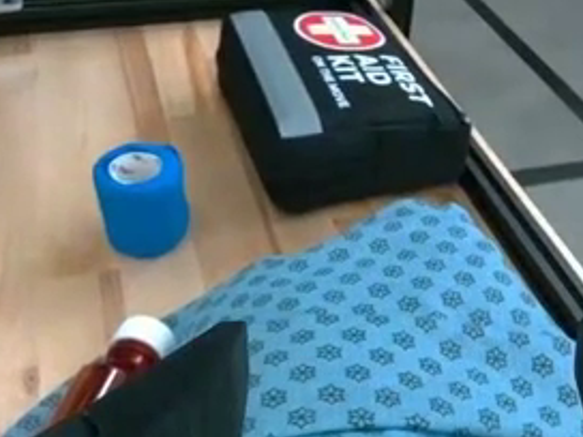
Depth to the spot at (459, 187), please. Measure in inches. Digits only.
18.2
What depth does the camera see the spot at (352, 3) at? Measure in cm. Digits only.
63.8
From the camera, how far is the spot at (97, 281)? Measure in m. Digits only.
0.404
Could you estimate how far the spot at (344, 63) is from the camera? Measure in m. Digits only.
0.464
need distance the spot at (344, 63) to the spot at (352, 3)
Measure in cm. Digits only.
19.8
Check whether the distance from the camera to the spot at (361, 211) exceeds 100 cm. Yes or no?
No.
